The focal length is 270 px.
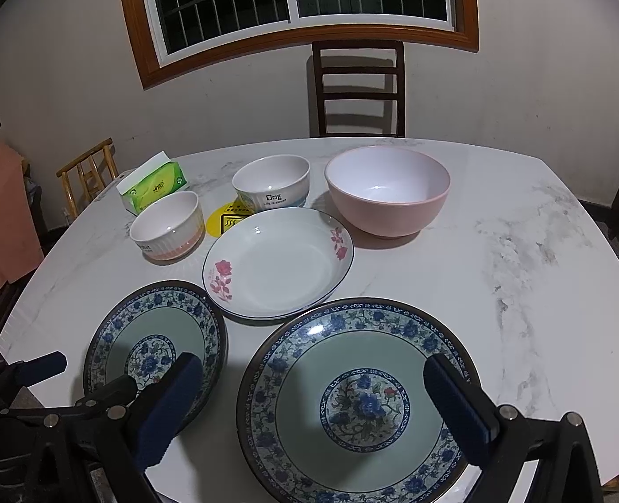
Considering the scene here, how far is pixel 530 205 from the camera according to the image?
1.195 ft

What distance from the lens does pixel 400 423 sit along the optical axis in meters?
0.175

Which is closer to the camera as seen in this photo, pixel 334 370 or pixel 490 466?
pixel 490 466

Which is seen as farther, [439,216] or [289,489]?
[439,216]

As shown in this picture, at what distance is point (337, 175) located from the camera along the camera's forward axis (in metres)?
0.337

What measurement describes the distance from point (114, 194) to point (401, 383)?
82.4cm

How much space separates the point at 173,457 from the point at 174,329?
5.57 inches

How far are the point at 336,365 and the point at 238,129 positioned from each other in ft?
4.013

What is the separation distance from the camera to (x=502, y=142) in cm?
101.9

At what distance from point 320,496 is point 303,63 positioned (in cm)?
125.9

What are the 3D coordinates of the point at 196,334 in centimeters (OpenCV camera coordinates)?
(-11.9, 8.5, 25.9)

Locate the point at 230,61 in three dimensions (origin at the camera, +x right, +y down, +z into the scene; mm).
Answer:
(-342, -837, 939)

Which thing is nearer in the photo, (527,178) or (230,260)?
(230,260)

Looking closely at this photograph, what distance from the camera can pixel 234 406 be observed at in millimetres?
207

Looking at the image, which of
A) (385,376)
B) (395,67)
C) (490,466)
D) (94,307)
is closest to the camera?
(490,466)

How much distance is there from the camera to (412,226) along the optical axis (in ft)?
0.925

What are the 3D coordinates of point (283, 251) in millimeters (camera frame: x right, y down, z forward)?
(-33, 0, 337)

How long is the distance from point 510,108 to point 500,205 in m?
1.023

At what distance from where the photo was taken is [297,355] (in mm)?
229

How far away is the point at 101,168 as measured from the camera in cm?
122.2

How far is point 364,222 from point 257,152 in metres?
0.422

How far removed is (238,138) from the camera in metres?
1.205

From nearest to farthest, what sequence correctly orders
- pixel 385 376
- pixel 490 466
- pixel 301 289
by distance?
pixel 490 466 < pixel 385 376 < pixel 301 289
